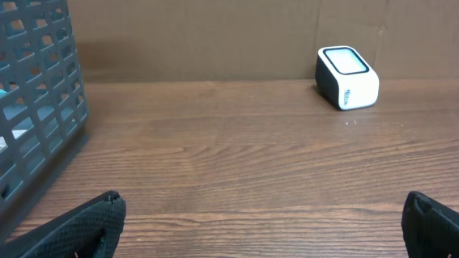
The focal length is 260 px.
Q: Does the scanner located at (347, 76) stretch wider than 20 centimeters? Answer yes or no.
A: No.
